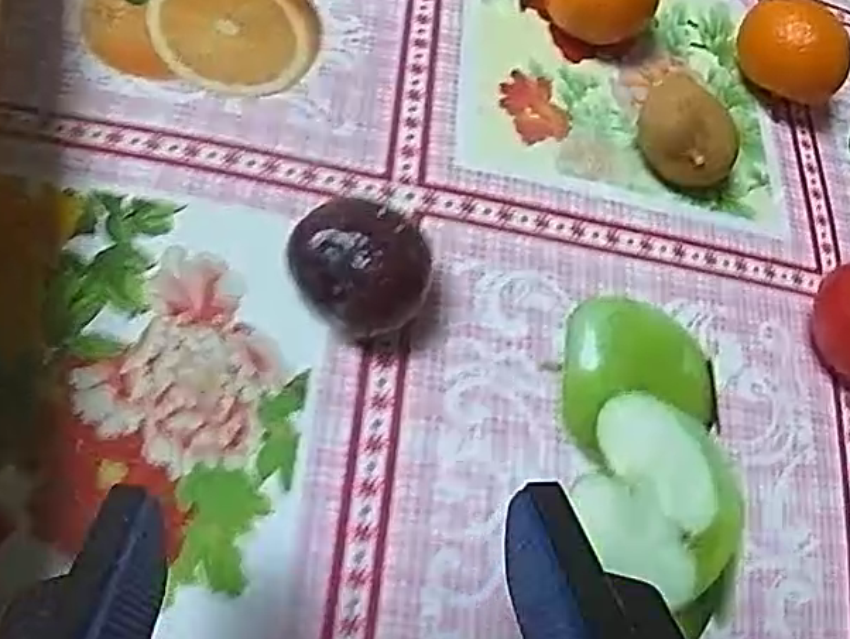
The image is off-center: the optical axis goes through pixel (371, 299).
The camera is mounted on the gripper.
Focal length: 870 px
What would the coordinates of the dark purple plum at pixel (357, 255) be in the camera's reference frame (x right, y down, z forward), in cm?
(0.5, -0.5, 17.4)

